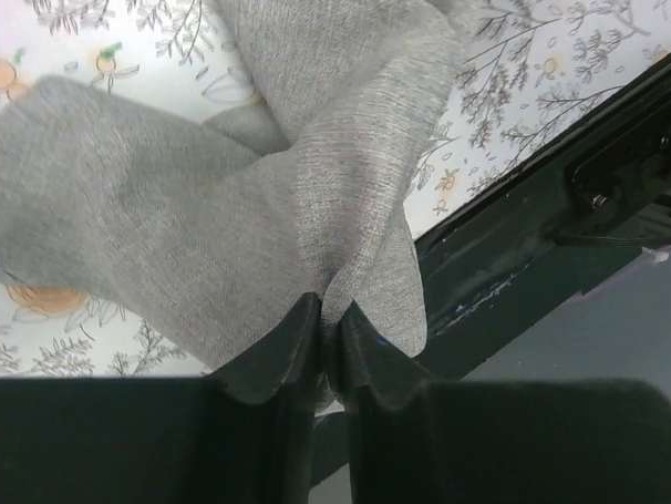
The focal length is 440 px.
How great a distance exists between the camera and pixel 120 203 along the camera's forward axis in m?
0.191

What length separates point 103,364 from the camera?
24.8 cm

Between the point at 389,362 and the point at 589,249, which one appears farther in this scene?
the point at 589,249

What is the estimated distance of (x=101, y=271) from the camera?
205 millimetres

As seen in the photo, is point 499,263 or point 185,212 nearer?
point 185,212

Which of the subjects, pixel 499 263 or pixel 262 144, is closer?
pixel 262 144

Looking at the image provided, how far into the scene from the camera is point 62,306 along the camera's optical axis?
23.0 cm

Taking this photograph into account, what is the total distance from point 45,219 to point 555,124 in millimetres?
302

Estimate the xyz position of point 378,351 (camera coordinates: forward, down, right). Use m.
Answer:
(0.093, 0.021, 0.009)

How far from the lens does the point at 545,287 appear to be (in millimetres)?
340

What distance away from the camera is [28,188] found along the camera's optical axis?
19.0 centimetres

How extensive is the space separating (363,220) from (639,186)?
0.292m

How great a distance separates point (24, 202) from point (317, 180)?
14.0cm

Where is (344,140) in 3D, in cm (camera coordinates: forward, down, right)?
(14.2, -3.7, 0.3)

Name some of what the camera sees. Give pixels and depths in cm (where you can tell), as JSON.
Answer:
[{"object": "black table rail", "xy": [542, 238], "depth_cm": 32.1}, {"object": "cloth", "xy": [265, 182]}]

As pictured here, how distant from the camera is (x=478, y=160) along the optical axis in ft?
0.916

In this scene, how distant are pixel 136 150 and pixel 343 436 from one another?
0.813 feet

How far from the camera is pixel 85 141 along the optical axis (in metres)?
0.187
